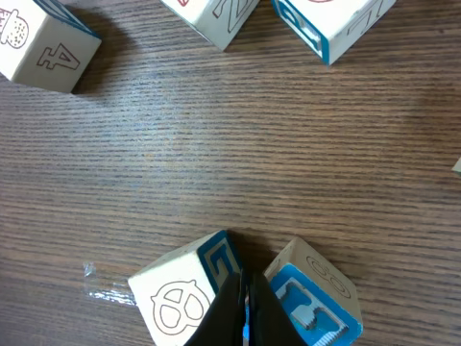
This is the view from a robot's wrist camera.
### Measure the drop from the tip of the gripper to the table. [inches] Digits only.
1.3

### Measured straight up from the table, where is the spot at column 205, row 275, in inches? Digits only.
1.2

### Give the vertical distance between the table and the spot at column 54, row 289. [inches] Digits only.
0.0

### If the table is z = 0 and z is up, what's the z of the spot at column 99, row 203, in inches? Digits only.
0.0

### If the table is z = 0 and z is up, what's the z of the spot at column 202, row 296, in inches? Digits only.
1.2

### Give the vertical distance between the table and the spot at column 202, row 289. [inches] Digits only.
1.2

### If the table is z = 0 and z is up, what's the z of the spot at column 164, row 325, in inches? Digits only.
1.2

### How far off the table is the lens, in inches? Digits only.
4.8

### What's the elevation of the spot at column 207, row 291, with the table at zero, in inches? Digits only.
1.2

